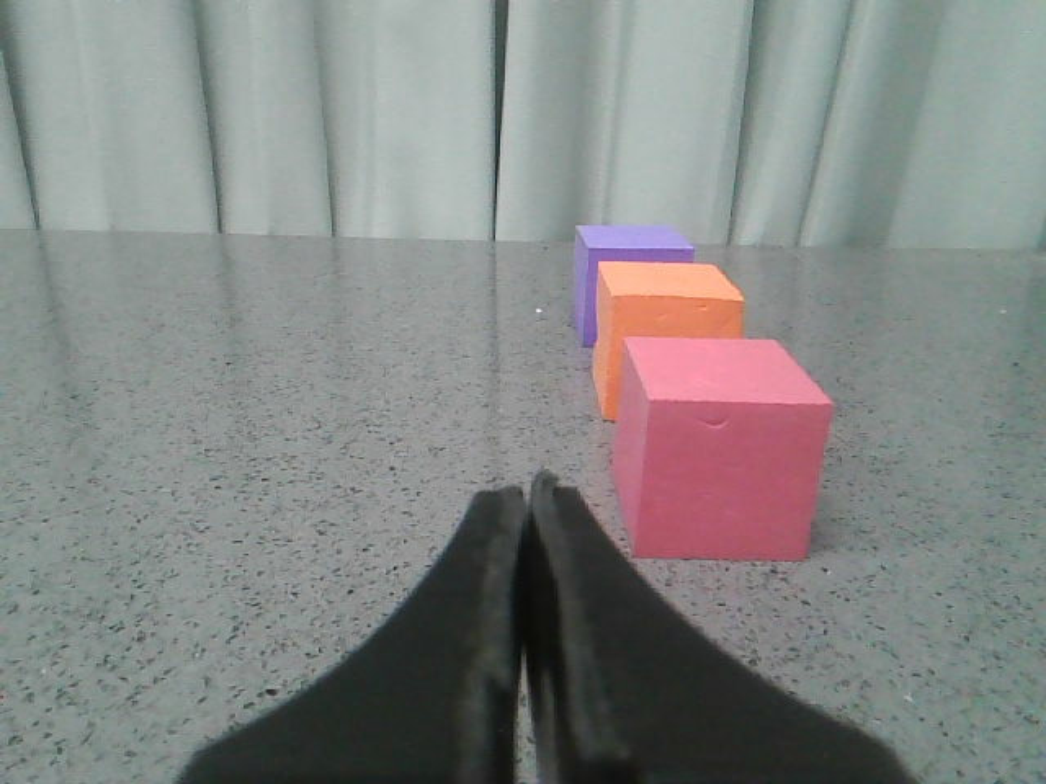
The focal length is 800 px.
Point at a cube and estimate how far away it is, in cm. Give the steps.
Location: (721, 436)
Edges: (719, 557), (725, 340)
Apparent size = √((725 − 719)² + (557 − 340)²) = 217 px
Physical size ≈ 7.8 cm
Depth = focal length × physical size / apparent size = 800 × 7.8 / 217 = 28.8 cm
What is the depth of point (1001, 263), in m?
0.686
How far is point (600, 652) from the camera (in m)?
0.070
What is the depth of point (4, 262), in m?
0.595
